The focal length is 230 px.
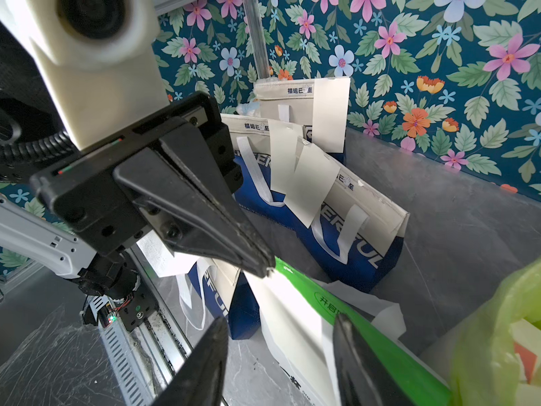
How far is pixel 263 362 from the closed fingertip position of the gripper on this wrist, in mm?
404

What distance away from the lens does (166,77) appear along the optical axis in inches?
27.89

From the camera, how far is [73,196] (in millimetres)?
95

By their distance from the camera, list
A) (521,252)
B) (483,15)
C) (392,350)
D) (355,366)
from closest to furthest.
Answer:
(355,366), (392,350), (483,15), (521,252)

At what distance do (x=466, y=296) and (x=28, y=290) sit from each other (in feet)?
3.371

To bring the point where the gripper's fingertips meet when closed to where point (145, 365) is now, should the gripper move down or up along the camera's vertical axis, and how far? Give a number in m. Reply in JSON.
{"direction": "down", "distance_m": 0.250}

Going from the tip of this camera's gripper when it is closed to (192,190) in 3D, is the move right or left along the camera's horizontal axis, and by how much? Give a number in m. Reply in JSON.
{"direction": "left", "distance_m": 0.037}

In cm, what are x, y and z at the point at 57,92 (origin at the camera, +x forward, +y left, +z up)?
(8.9, 8.3, 4.0)

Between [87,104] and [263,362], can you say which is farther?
[263,362]

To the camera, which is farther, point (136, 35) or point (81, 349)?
point (81, 349)

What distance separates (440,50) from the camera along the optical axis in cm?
48.8

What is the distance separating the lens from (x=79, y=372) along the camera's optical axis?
473 millimetres

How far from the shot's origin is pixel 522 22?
1.257 feet

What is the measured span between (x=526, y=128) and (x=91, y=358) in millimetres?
1014

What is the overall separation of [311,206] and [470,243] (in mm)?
374

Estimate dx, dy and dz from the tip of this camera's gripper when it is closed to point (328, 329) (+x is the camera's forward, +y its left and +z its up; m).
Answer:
(0.000, -0.022, -0.001)

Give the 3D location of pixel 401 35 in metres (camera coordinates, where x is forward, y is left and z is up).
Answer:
(0.523, -0.309, 0.369)

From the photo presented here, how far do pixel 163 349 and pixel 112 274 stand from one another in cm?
18.3

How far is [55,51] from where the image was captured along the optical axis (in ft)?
0.227

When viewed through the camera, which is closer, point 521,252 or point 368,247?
point 368,247

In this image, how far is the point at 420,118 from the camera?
0.609 meters

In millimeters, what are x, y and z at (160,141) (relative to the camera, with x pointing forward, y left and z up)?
(110, 53, 28)

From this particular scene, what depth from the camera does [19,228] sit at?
373 millimetres

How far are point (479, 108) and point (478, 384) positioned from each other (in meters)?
0.573

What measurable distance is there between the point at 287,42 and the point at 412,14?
15.40 inches

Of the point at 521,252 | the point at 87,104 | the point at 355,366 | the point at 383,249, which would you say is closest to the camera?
the point at 355,366

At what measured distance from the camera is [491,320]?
6.51 inches
